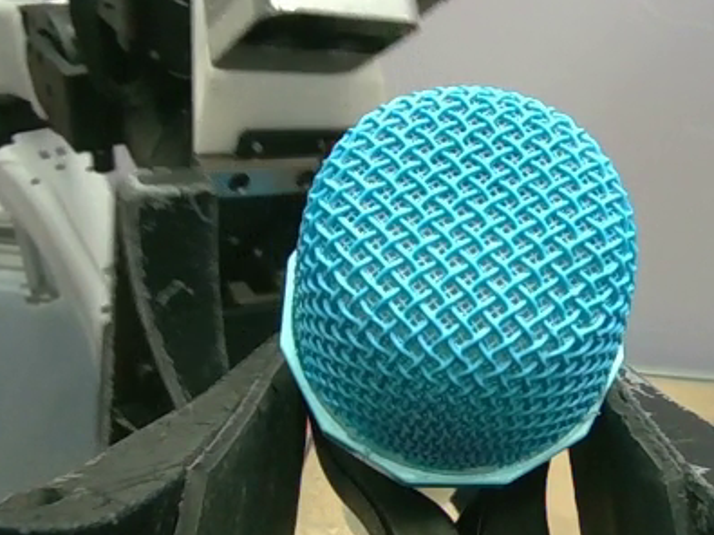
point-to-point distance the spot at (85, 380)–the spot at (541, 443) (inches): 24.7
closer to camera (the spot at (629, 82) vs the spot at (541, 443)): spot at (541, 443)
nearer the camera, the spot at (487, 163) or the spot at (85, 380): spot at (487, 163)
